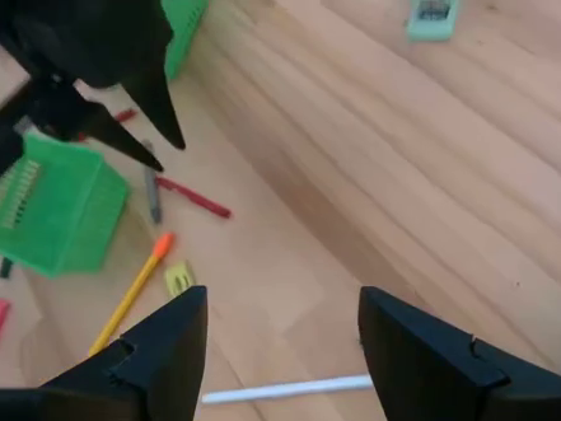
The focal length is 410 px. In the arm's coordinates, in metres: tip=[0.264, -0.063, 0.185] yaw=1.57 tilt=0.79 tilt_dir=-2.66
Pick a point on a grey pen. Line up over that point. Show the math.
Grey pen: at (152, 185)
Going straight down, the gripper lands at: (386, 344)
Gap right in the image ≈ -0.192 m
Gap up in the image ≈ 0.147 m
Image right, in the arm's axes = (cos(yaw), sin(yaw)) = (cos(1.57), sin(1.57)) = (0.001, 1.000)
Image up, in the arm's axes = (-sin(yaw), cos(yaw)) = (-1.000, 0.001)
Move = gap right × image right + gap up × image up = -0.192 × (0.001, 1.000) + 0.147 × (-1.000, 0.001) = (-0.147, -0.192) m
New position = tip + move = (0.264, -0.063) + (-0.147, -0.192) = (0.117, -0.255) m
Length of the move = √((-0.147)² + (-0.192)²) = 0.242 m
Lined up before the move (within 0.02 m)? 0.242 ≥ 0.02, so no
